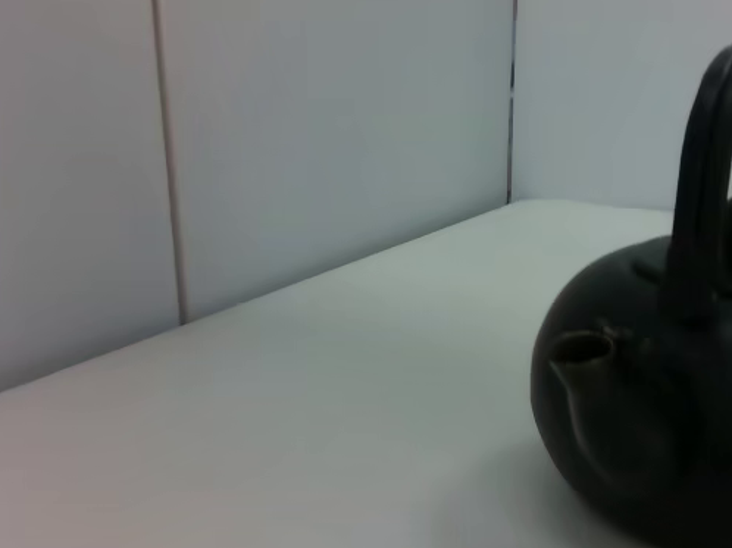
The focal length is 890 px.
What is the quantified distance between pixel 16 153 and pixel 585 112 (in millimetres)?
514

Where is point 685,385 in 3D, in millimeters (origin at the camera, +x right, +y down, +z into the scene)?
(89, 31, 247)

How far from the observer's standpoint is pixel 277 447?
366 mm

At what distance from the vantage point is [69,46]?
431 mm

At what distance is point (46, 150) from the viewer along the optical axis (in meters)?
0.431

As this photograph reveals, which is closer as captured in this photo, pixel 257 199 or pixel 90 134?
pixel 90 134

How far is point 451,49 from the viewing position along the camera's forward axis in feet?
2.326

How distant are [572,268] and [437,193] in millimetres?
161

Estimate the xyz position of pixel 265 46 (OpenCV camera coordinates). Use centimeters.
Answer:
(-6.0, -13.5, 53.7)

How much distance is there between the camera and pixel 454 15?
704mm

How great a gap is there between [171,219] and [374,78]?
20.3 centimetres

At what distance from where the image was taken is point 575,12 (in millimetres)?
761

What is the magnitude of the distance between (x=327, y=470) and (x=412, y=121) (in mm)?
390

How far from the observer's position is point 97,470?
13.92 inches

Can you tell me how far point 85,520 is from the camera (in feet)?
1.046

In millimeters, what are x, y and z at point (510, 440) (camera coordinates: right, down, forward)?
(59, 68, 365)

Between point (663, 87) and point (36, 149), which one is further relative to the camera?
point (663, 87)

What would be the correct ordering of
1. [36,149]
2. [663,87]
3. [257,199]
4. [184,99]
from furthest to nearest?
[663,87] → [257,199] → [184,99] → [36,149]

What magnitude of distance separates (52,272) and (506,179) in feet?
1.604

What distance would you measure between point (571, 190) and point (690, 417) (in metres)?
0.588

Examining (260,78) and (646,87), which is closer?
(260,78)

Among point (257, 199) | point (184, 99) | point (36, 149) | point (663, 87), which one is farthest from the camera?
point (663, 87)

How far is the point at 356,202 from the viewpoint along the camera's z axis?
64.0cm
